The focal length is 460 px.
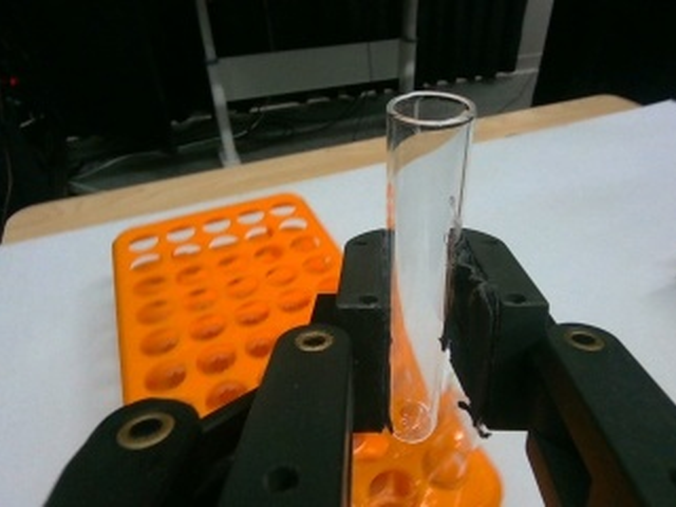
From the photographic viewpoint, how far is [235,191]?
0.47 m

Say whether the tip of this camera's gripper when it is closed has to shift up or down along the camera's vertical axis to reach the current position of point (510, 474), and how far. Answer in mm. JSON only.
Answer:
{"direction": "down", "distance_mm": 100}

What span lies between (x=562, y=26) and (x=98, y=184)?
168.7 centimetres

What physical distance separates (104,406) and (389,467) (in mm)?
171

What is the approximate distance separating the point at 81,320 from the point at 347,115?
2026 millimetres

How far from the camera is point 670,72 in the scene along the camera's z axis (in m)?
1.07

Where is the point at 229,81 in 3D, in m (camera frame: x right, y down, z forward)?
(-0.386, -0.618, 1.683)

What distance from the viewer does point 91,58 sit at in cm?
158.7

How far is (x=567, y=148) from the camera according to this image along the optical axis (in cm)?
48.9

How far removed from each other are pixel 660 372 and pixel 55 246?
0.44 m

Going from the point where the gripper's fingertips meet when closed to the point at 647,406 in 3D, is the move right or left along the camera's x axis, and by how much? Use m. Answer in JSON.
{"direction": "right", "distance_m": 0.018}

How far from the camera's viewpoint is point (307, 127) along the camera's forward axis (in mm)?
2097

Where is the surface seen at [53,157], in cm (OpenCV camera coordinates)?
(-99.1, -33.7, 169.2)

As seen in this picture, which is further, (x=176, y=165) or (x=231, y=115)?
(x=231, y=115)

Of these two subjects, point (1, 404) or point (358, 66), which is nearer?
point (1, 404)

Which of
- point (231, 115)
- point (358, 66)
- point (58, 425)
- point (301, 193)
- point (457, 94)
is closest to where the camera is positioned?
point (58, 425)

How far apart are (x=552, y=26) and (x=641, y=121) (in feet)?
3.56

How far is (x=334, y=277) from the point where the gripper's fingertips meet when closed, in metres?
0.15

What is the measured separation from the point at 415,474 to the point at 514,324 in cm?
12.3

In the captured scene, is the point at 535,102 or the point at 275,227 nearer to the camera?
the point at 275,227

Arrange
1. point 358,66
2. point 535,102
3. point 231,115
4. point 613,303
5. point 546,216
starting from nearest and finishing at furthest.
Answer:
point 613,303 < point 546,216 < point 535,102 < point 358,66 < point 231,115

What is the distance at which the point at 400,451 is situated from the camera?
18.0 centimetres

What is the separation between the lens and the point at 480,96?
238.0 cm

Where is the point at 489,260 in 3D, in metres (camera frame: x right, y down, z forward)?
(0.029, 0.001, 0.085)

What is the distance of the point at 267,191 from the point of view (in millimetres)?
437

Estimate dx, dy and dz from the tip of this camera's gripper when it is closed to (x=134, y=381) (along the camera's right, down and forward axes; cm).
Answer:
(-11.0, 5.0, 10.1)

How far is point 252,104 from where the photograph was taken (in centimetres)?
219.6
